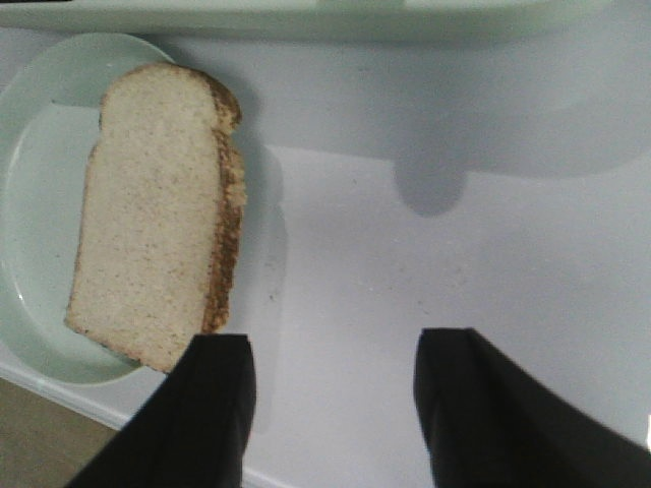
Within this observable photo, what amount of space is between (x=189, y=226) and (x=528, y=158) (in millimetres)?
146

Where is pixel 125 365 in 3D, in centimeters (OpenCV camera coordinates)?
(-10.4, 7.0, 26.7)

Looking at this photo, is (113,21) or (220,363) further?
(113,21)

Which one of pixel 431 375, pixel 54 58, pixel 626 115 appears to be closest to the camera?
pixel 431 375

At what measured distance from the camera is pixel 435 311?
0.696ft

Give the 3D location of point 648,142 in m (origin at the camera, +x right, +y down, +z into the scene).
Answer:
(0.121, -0.033, 0.187)

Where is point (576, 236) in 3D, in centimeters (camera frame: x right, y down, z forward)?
(9.7, 0.2, 19.4)

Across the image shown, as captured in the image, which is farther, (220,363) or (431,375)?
(220,363)

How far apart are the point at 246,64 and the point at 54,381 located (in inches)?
8.47

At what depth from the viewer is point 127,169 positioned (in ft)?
0.81

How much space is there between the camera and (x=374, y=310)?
0.22 m

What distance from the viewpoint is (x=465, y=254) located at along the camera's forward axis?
0.687 feet

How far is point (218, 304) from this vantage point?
0.707ft

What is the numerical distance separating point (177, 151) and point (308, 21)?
0.09 metres

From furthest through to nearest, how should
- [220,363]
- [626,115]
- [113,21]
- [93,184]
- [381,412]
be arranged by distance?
[93,184] > [113,21] > [381,412] > [626,115] > [220,363]

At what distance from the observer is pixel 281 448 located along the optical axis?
0.24 metres

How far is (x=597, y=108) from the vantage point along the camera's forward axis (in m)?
0.20

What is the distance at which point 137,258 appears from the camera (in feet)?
0.79

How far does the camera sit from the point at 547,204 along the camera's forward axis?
199mm

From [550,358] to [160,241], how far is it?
0.17 metres

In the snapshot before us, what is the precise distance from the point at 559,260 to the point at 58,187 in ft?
0.90
